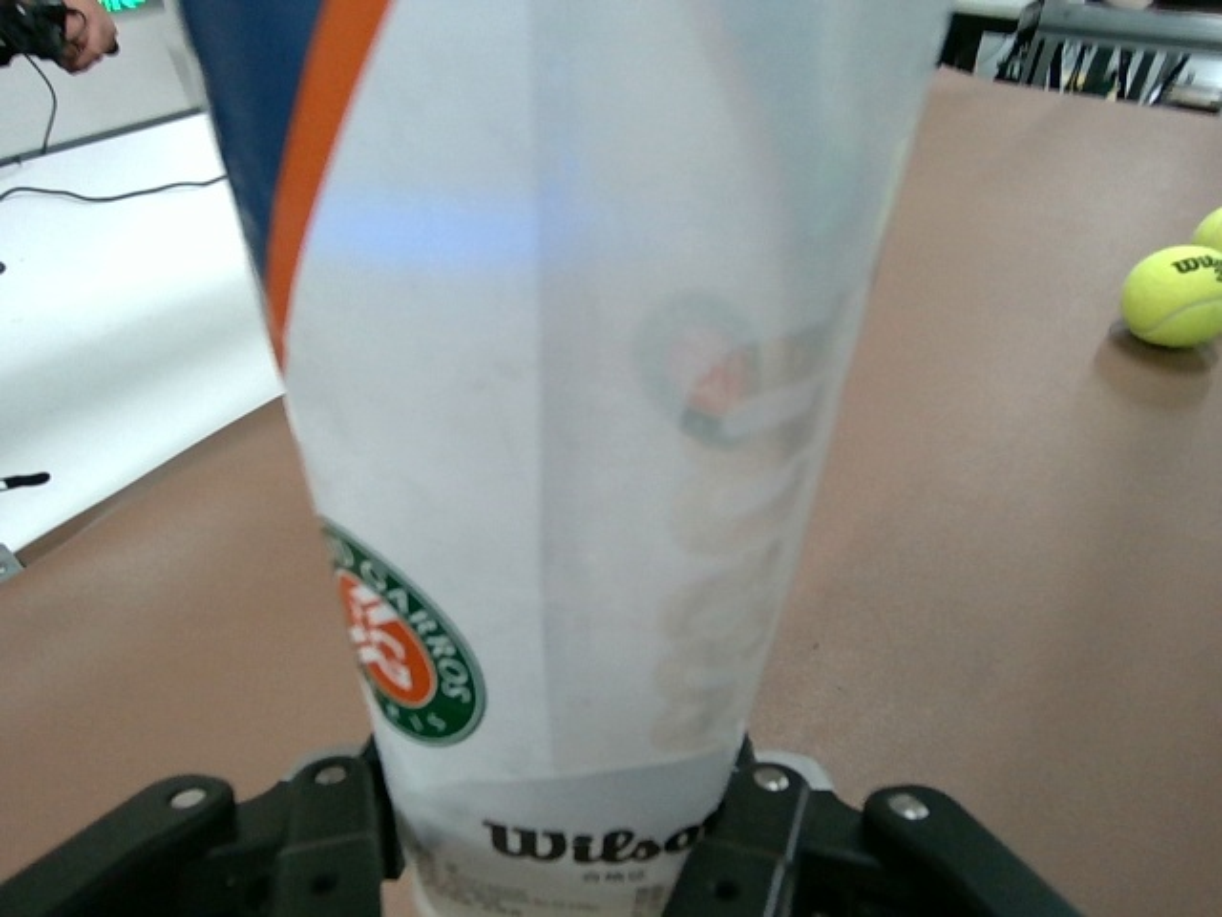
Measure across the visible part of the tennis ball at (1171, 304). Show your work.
True size ≈ 6.9 cm
Endpoints: (1171, 247), (1171, 346)
Size in pixels = 346 − 247 = 99 px
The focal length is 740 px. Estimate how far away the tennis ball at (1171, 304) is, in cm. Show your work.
Distance = focal length × true size / size in pixels = 740 × 6.9 / 99 = 51.6 cm
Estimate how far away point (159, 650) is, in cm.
34.8
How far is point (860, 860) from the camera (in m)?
0.10
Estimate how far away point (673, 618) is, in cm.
7.4
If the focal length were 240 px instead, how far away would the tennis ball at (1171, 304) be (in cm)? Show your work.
Distance = focal length × true size / size in pixels = 240 × 6.9 / 99 = 16.7 cm
